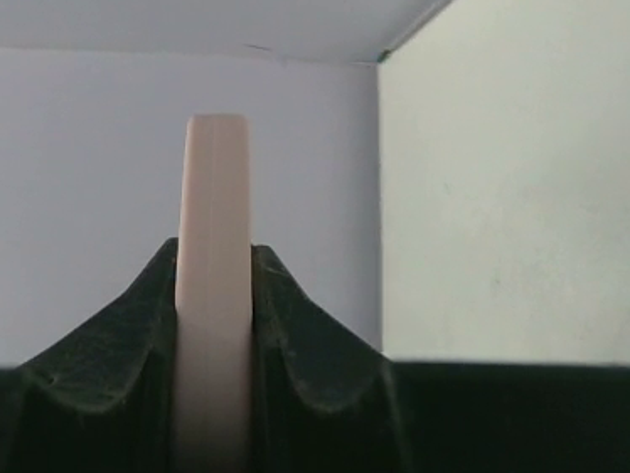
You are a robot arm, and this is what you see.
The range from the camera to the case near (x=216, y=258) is 11 centimetres.
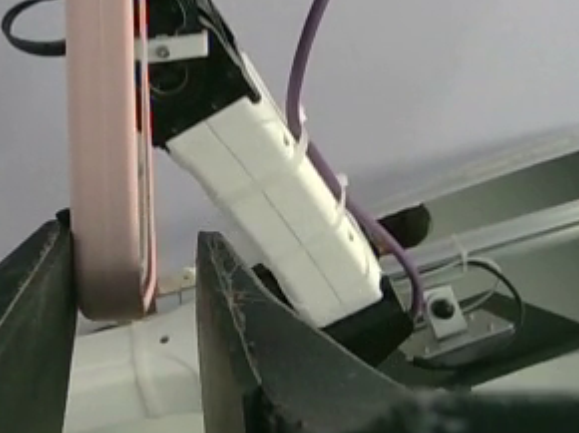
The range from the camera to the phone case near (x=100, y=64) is 13 centimetres.
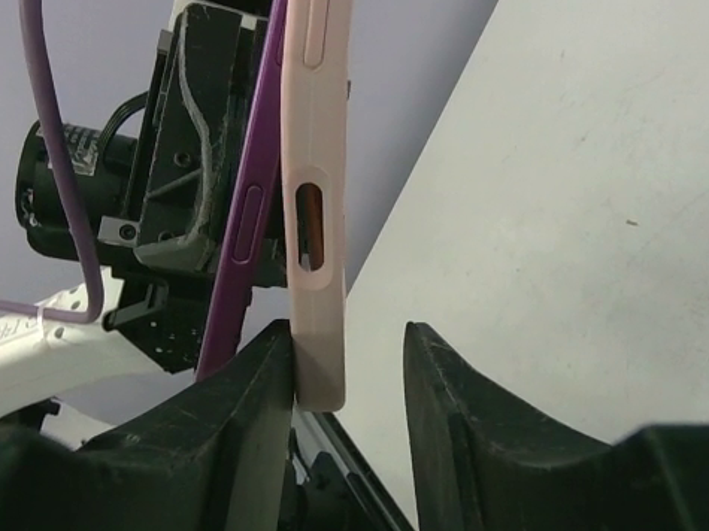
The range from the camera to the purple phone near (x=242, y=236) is 14 centimetres.
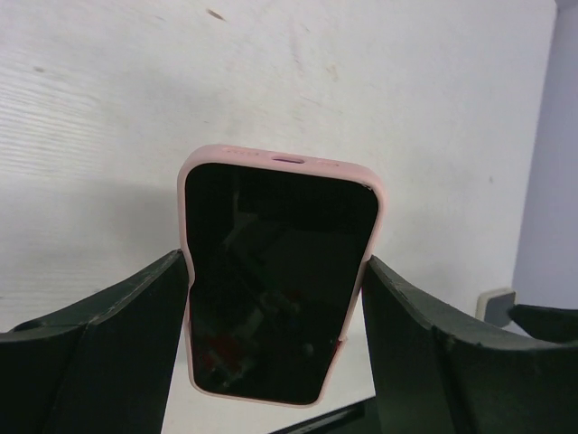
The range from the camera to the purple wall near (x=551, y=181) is 72 centimetres.
